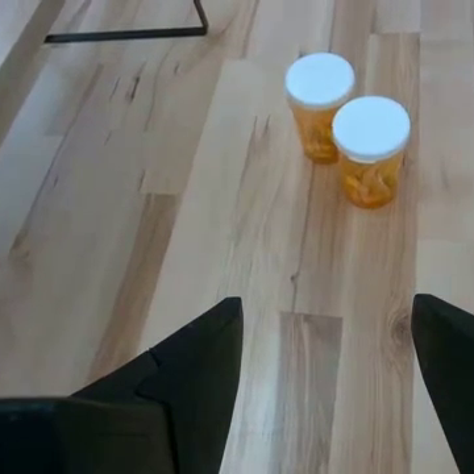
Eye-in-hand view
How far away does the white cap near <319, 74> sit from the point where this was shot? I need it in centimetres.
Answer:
27.6 cm
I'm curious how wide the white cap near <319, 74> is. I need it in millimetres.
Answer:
44 mm
